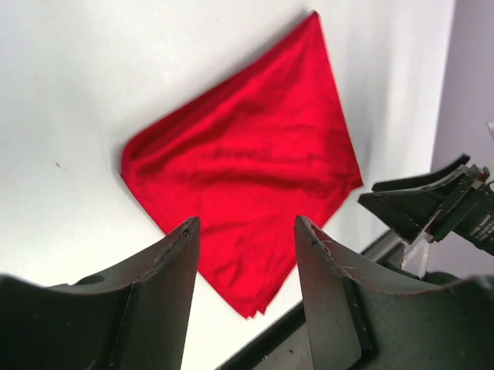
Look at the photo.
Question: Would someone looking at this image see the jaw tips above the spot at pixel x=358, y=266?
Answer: yes

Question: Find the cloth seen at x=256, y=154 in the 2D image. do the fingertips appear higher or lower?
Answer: lower

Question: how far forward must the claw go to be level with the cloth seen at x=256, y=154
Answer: 0.124m

